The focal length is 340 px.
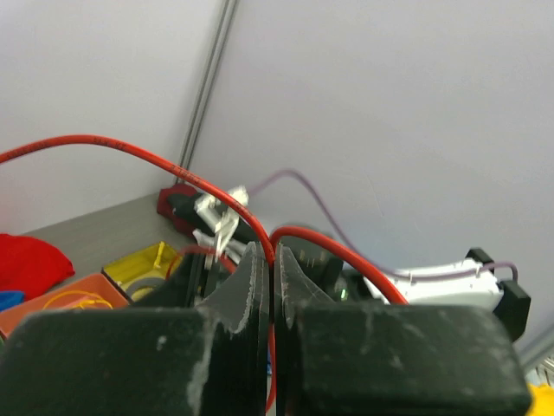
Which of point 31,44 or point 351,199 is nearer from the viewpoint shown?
point 31,44

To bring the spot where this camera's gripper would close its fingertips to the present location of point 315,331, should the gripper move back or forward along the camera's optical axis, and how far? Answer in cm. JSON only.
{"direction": "back", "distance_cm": 11.4}

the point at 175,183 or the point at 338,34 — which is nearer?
the point at 338,34

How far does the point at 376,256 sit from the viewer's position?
2.814 feet

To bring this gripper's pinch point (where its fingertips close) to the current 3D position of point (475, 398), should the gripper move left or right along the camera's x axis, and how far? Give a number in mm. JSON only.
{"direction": "right", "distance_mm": 21}

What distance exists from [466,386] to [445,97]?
0.77m

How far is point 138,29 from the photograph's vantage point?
2.298 ft

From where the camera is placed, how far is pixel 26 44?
556 mm

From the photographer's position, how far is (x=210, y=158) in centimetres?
103.2

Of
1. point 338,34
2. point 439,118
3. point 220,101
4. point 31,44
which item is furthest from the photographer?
point 220,101

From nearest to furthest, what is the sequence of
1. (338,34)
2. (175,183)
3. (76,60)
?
(76,60) < (338,34) < (175,183)

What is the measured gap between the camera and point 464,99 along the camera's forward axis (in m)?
0.67

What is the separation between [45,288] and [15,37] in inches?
17.17

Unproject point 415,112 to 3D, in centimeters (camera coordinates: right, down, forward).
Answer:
(29.1, -20.7, 71.8)

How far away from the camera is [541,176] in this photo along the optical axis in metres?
0.64

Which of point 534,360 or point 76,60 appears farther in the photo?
point 534,360

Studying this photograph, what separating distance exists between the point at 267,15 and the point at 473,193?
2.051 ft

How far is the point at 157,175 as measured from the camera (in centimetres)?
102.3

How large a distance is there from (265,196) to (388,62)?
0.46 m

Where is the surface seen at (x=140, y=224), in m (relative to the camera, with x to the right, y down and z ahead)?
(-0.372, 0.038, 0.918)

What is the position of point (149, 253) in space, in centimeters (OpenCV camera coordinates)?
(-30.6, 10.4, 80.6)

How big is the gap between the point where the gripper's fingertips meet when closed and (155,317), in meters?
0.12

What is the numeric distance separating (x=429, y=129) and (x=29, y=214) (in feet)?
2.90

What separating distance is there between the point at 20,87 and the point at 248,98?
497 millimetres

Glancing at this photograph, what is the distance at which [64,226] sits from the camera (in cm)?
81.1

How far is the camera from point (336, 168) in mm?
842

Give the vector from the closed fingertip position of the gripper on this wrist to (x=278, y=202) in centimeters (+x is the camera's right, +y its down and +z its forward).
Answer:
(0.4, -3.9, 80.8)
